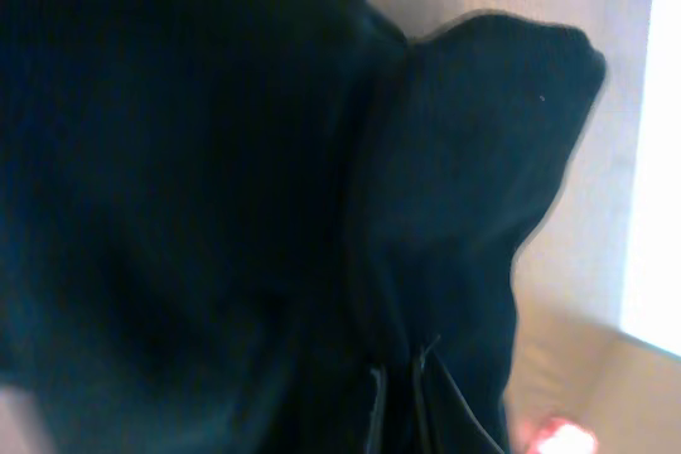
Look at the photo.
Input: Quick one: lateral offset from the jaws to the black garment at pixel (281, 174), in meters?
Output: 0.040 to the left
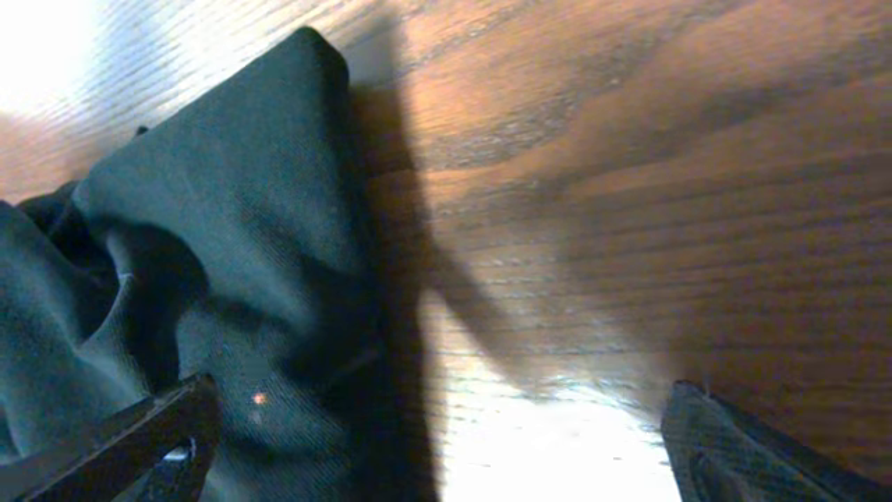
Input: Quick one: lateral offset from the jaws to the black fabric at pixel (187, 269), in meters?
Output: 0.089 to the left
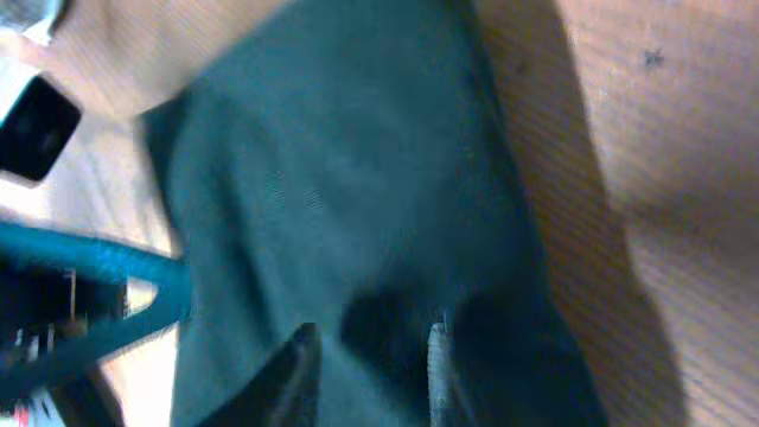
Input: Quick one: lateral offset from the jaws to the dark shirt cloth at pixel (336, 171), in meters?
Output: 0.016 to the left
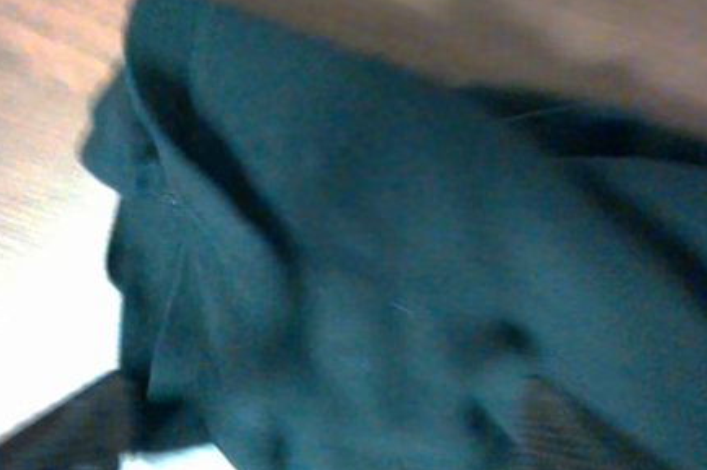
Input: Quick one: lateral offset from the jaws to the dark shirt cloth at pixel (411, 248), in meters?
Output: 0.036 to the right
